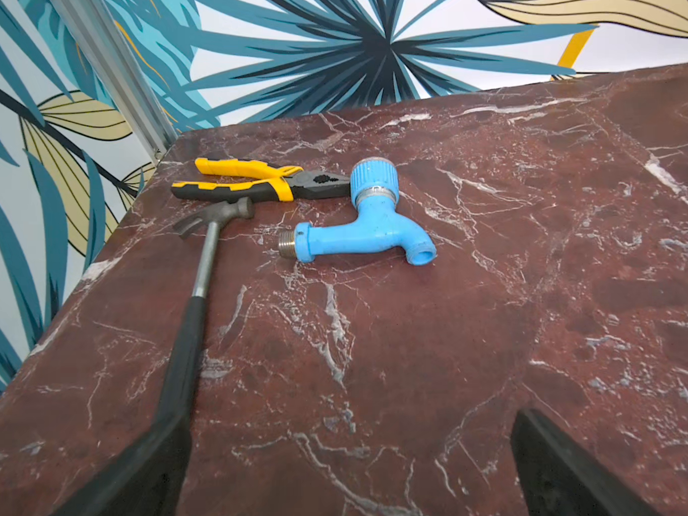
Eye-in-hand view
### How much farther forward along the gripper's axis is the blue plastic tap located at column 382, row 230 than the fingertips? [m] Round it.
0.15 m

### Is the blue plastic tap sitting left or right of the fingertips?
right

